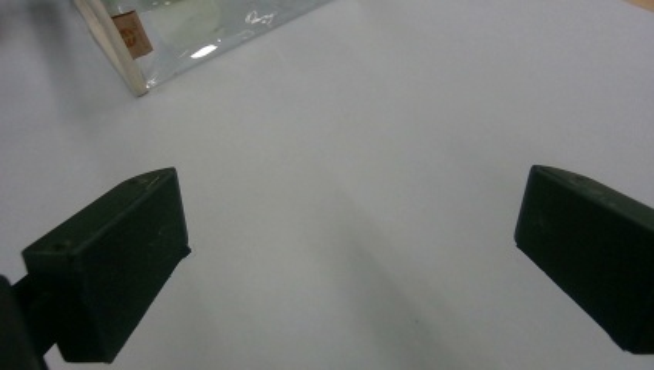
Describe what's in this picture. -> Two dark gripper fingers are spread over a mostly bare white surface, with part of a pale-edged item with shiny clear plastic at the top left.
From where this photo was taken, how far away is the spot at pixel (19, 80)? Roughly is fine. -> 29 cm
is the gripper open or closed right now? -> Open, fingers apart
what depth is the point at (116, 47) at
Roughly is fine. -> 23 cm
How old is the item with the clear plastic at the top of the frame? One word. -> Unknown
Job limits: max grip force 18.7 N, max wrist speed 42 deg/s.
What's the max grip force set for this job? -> 18.7 N
Depth reading at the spot at pixel (221, 63)? Roughly is fine. -> 28 cm
Depth to the spot at pixel (165, 141), please. Roughly is fine. -> 24 cm
